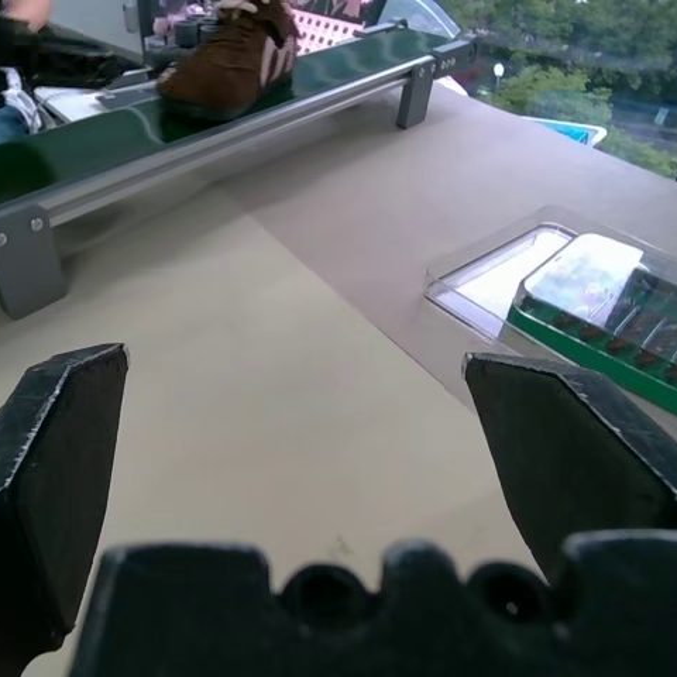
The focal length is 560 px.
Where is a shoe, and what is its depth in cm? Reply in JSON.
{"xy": [227, 58], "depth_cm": 40.4}
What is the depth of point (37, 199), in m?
0.308
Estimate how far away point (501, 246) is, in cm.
43.7
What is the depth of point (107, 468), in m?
0.089
